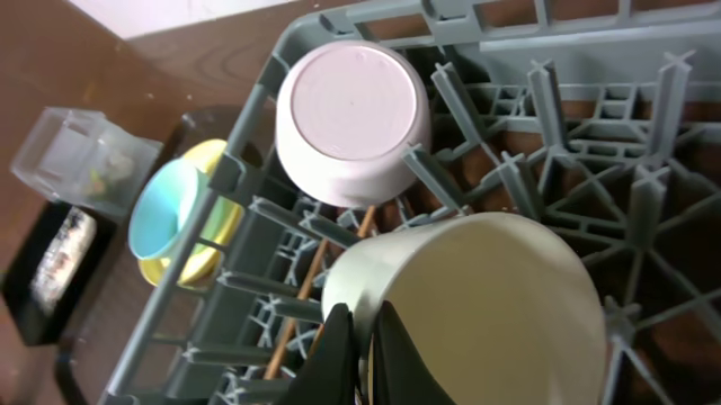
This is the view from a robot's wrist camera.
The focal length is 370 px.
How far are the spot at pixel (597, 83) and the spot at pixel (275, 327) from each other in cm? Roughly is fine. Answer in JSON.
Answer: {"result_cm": 30}
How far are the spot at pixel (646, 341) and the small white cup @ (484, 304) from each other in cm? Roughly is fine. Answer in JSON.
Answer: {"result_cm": 11}
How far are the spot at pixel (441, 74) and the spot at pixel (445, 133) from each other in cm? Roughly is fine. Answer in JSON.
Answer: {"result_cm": 8}
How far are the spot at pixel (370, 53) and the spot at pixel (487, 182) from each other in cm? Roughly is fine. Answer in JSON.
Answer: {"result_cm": 12}
